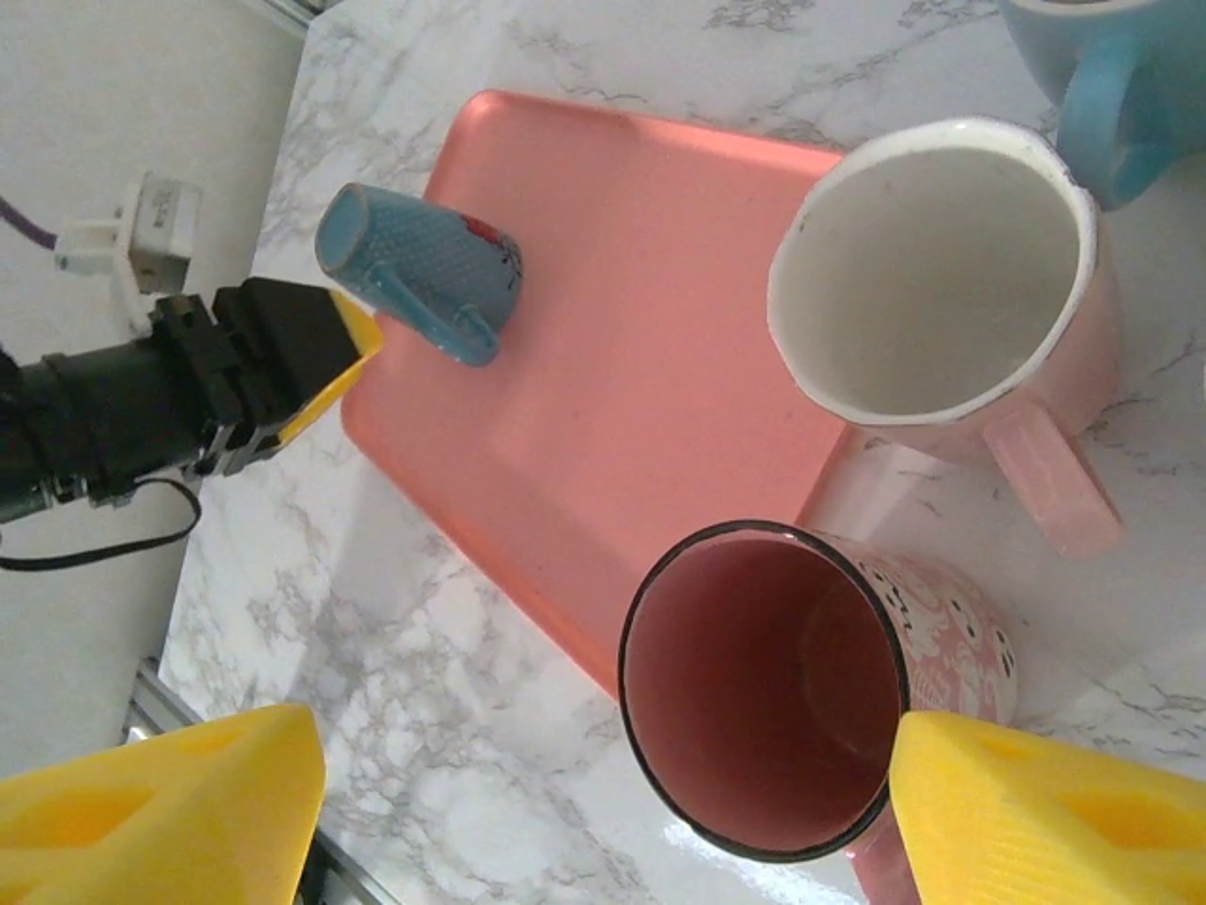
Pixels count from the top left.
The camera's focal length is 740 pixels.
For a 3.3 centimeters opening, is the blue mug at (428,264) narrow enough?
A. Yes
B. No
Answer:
B
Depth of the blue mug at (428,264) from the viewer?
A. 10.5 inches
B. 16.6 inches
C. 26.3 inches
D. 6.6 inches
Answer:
B
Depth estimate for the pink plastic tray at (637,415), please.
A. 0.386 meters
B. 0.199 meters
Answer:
A
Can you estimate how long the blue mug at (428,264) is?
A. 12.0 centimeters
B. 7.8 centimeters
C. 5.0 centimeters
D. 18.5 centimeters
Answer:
A
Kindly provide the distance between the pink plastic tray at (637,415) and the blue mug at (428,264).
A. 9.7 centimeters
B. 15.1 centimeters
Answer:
B
